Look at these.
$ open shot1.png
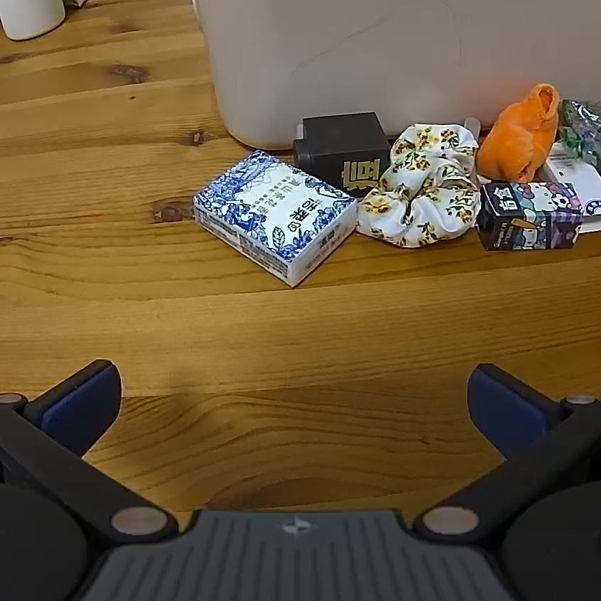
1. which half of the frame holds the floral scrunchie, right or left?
Right
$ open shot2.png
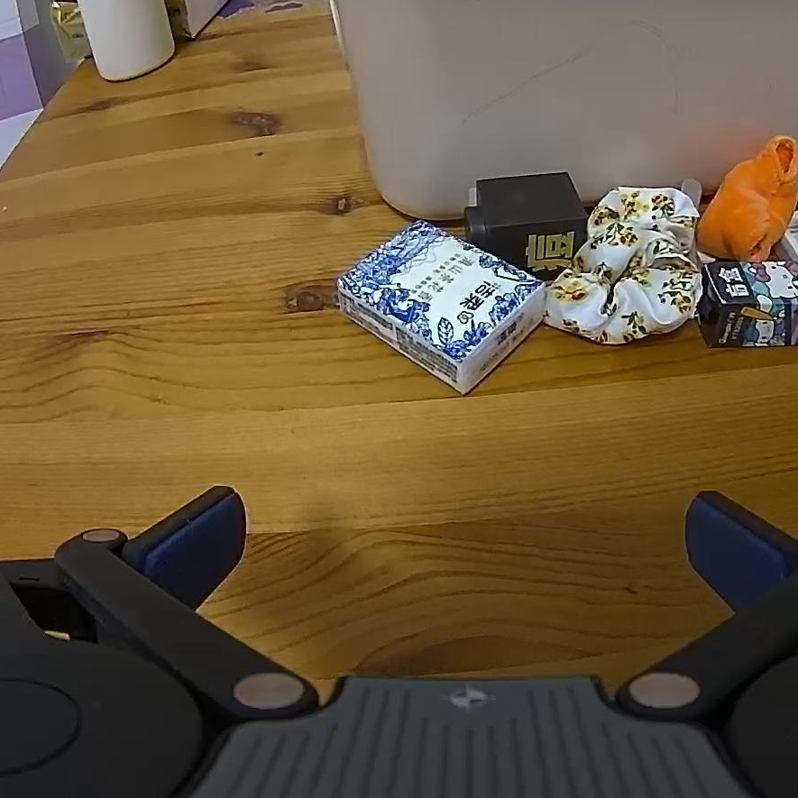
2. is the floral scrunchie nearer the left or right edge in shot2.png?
Right
